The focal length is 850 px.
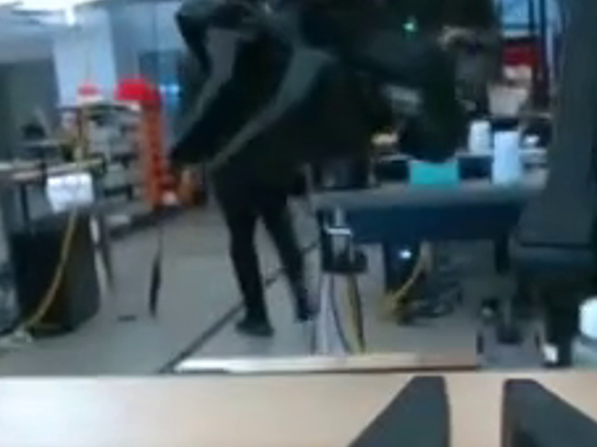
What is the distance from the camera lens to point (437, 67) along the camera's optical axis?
0.385 metres

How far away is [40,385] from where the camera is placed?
389 millimetres

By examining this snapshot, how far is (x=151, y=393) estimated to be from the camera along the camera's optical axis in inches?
14.39

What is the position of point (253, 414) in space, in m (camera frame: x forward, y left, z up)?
(0.328, 0.016, -0.073)

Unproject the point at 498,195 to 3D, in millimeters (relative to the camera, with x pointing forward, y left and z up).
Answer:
(978, -234, 32)

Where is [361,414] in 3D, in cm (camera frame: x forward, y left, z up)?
(31.6, -2.4, -7.2)

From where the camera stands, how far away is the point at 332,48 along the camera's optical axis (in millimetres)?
407

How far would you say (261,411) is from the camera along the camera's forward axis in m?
0.330

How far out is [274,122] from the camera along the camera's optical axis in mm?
406

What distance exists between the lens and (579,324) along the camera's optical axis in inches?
25.87

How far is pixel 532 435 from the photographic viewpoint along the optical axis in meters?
0.084

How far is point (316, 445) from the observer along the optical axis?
291mm
